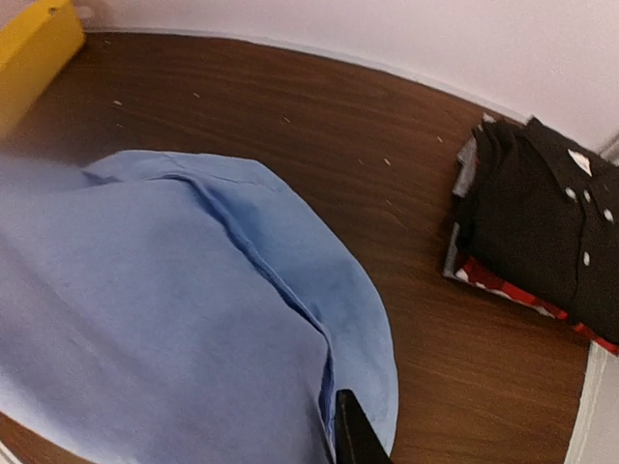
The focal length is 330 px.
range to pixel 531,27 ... 30.5cm
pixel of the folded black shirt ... 542,222
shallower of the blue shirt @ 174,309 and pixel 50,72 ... the blue shirt @ 174,309
